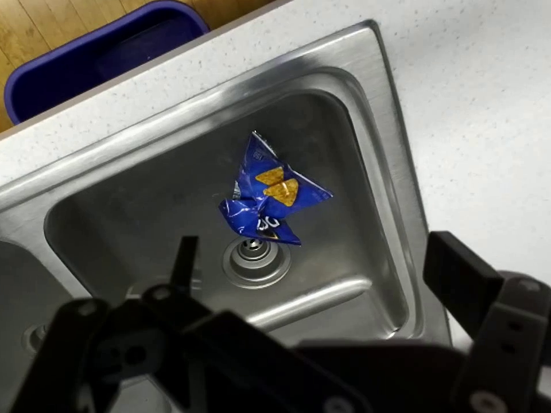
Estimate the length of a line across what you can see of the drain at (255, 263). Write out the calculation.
True size ≈ 11.1 cm
Endpoints: (223, 260), (288, 267)
Size in pixels = sqrt((288 - 223)^2 + (267 - 260)^2) = 65 px
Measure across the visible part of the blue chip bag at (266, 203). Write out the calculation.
True size ≈ 11.2 cm
Endpoints: (245, 236), (290, 167)
Size in pixels = sqrt((290 - 245)^2 + (236 - 167)^2) = 82 px
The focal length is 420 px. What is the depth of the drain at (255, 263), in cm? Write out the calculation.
Distance = focal length * true size / size in pixels = 420 * 11.1 / 65 = 71.7 cm
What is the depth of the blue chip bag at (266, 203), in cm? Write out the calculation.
Distance = focal length * true size / size in pixels = 420 * 11.2 / 82 = 57.4 cm
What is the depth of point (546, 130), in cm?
46.4
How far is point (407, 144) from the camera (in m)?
0.45
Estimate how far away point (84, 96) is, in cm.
39.8
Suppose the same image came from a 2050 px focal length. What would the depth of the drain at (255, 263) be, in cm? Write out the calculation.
Distance = focal length * true size / size in pixels = 2050 * 11.1 / 65 = 350.1 cm
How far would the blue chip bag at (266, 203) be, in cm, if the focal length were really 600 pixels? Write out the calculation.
Distance = focal length * true size / size in pixels = 600 * 11.2 / 82 = 82.0 cm
